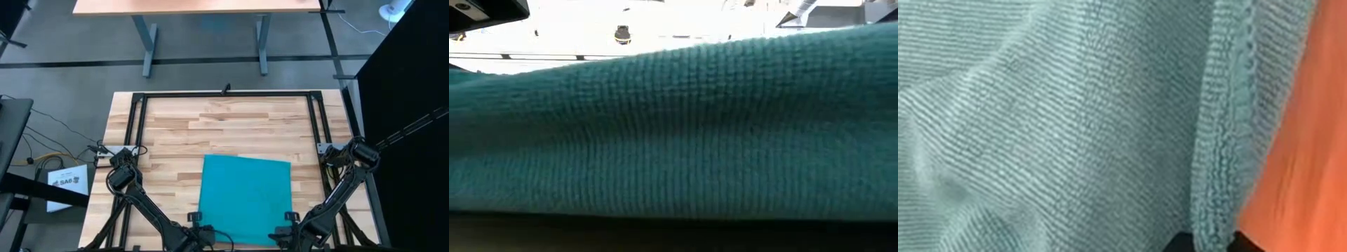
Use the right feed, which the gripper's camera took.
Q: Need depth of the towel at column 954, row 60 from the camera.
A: 14.0cm
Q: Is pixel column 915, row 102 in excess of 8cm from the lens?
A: yes
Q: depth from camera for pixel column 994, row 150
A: 12.9cm
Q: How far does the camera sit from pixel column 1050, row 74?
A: 12.8cm
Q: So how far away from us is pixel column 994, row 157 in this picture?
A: 12.9cm
